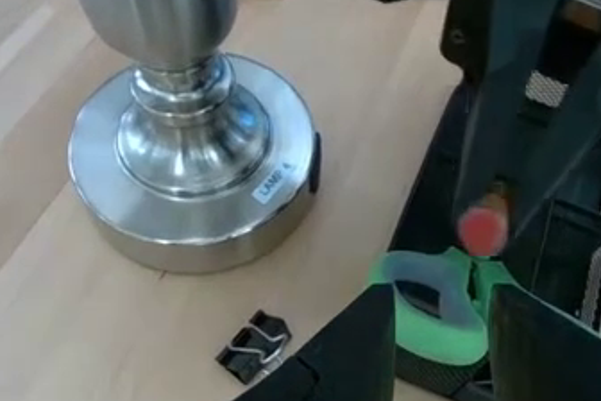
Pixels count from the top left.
- Up/down (gripper camera) from the gripper's centerline to the small dark clip: down
- the small dark clip along-axis offset from the fingertips: 13.9 centimetres
- the small dark clip lateral offset from jaws: 6.9 centimetres left
